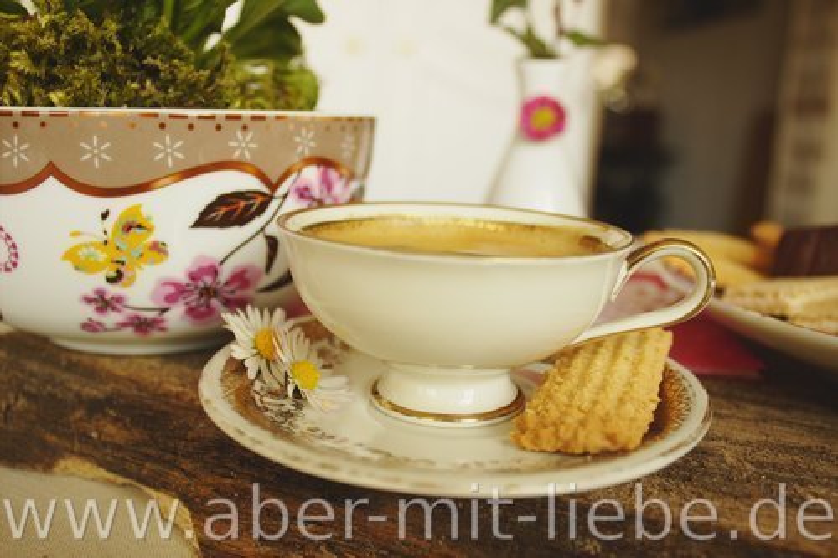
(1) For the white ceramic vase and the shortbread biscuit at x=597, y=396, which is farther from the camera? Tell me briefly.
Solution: The white ceramic vase, I'd say.
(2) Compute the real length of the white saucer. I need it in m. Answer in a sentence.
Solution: It's 0.129 m long.
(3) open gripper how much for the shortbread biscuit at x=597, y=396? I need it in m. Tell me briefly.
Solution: About 0.033 m across.
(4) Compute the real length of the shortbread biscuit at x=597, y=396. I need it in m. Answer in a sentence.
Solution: It measures roughly 0.052 m.
